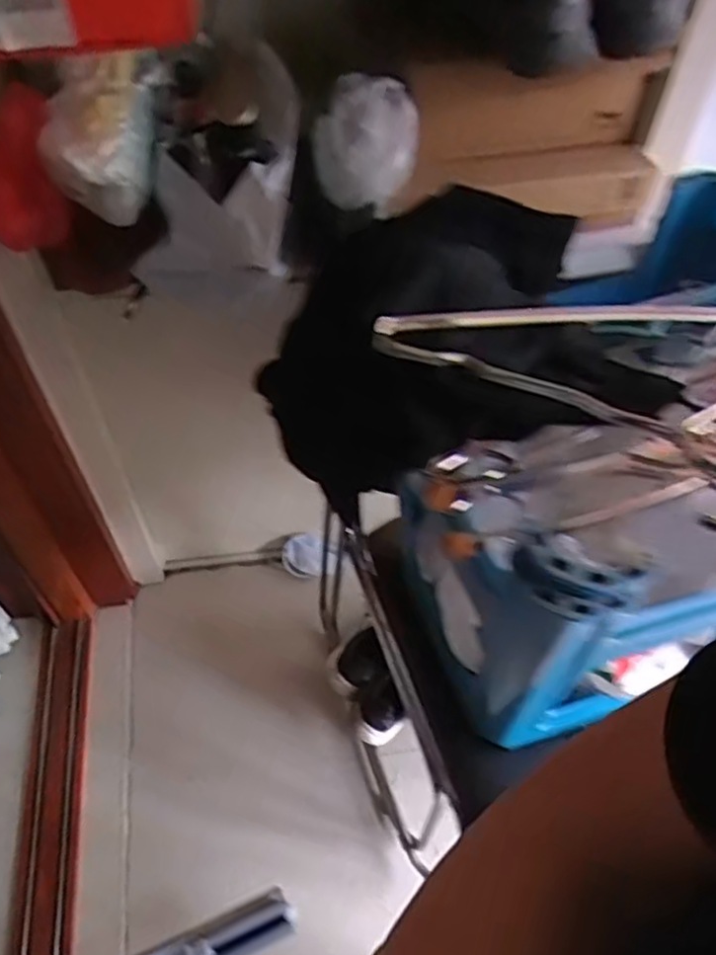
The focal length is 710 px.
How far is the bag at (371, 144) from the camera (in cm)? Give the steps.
Endpoints: (375, 75), (376, 217)
True span ≈ 15.7 cm
Span in the image = √((376 - 375)² + (217 - 75)²) = 142 px
Depth = focal length × true span / span in the image = 710 × 15.7 / 142 = 78.5 cm
